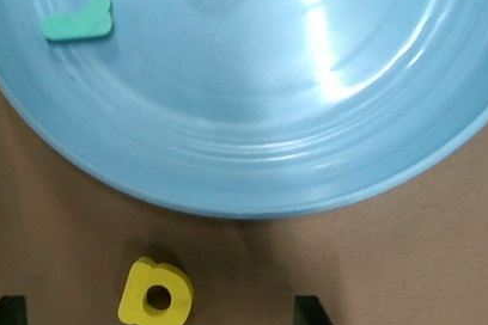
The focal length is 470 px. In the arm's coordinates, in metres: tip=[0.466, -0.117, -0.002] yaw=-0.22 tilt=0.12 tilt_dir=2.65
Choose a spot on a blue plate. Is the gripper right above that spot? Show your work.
Blue plate: pixel (397, 1)
Where the gripper would land: (162, 304)
Offset right in the image ≈ 0.083 m
Offset up in the image ≈ 0.106 m
Image right, in the arm's axes = (cos(yaw), sin(yaw)) = (cos(-0.22), sin(-0.22)) = (0.976, -0.218)
Image up, in the arm's axes = (-sin(yaw), cos(yaw)) = (0.218, 0.976)
Move = offset right × image right + offset up × image up = 0.083 × (0.976, -0.218) + 0.106 × (0.218, 0.976) = (0.104, 0.085) m
New position = tip + move = (0.466, -0.117) + (0.104, 0.085) = (0.570, -0.032) m
Distance to move = √(0.104² + 0.085²) = 0.134 m
Lined up (within 0.02 m)? 0.134 ≥ 0.02, so no
